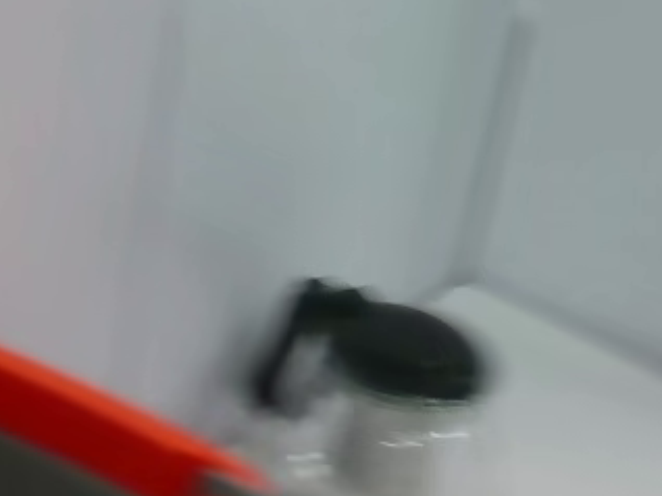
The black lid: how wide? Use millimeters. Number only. 74
